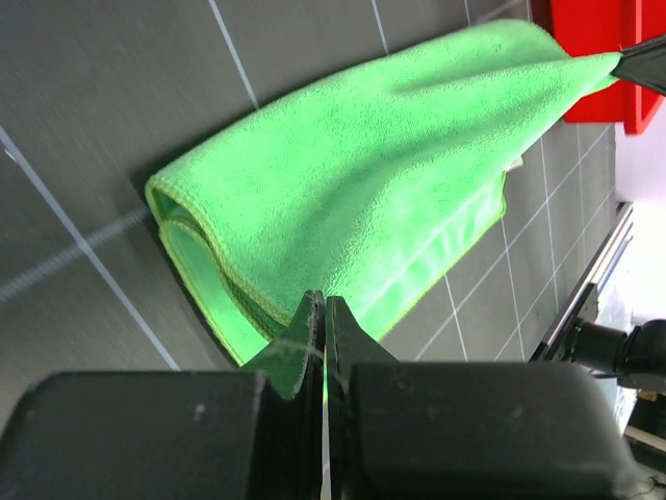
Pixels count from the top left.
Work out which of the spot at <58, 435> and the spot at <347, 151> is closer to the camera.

spot at <58, 435>

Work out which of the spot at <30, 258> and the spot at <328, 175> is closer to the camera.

spot at <30, 258>

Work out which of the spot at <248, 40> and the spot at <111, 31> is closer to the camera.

spot at <111, 31>

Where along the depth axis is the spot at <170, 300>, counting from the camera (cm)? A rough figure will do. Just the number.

20

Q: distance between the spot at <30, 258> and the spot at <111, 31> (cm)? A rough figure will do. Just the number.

10

